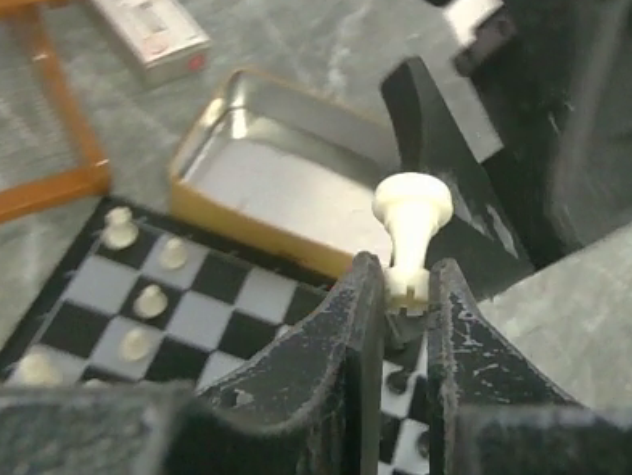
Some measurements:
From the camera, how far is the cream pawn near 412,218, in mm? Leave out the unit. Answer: 149
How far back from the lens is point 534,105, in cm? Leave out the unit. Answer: 25.4
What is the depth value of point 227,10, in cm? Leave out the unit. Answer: 62.4
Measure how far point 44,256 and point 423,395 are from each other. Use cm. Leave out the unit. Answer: 44.6
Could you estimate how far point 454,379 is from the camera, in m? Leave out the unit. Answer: 0.083
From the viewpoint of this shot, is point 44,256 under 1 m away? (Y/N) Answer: Y
